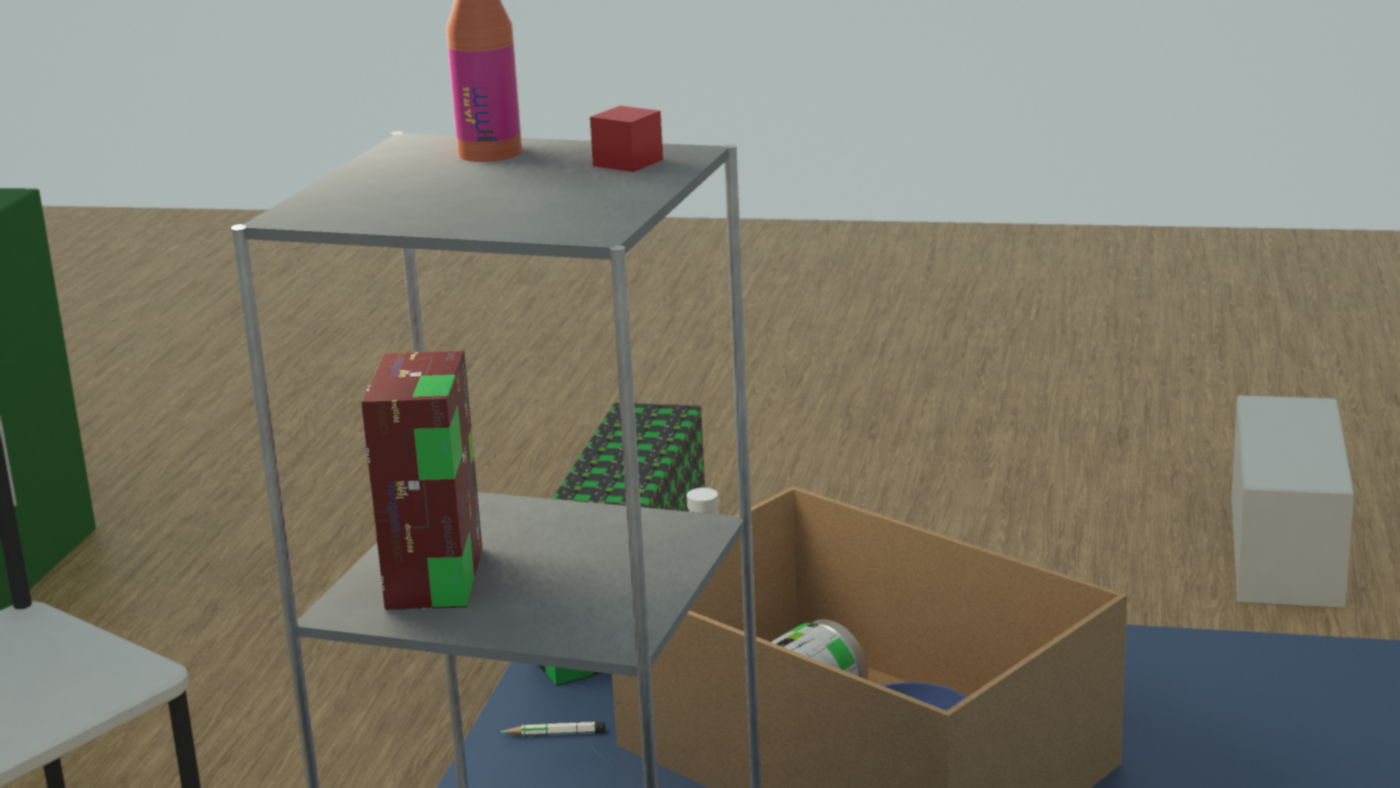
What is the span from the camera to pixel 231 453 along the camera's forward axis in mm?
5017

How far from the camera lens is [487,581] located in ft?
5.187

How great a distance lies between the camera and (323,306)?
19.679ft

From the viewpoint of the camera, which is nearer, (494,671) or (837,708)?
(837,708)

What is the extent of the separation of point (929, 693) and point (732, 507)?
2668 mm

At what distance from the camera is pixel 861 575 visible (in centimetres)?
202.6

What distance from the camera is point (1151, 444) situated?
4.820 metres

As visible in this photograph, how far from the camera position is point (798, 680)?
1.750 meters

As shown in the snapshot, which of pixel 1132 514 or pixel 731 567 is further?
pixel 1132 514

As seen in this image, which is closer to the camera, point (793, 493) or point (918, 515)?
point (793, 493)

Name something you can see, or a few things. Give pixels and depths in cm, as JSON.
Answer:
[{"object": "block", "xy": [626, 138], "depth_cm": 149.2}, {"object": "box", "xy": [423, 479], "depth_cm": 150.5}]

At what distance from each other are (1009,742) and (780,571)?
1.322 feet

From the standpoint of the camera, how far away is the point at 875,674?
2.044 m

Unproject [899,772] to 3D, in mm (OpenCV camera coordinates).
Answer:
(162, 307, 1700)

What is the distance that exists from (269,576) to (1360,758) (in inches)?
115.20

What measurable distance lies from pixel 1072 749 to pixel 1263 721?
23.8 centimetres

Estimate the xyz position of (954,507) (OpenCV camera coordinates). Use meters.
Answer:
(0.553, 0.246, 4.552)

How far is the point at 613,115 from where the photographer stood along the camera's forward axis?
59.28 inches
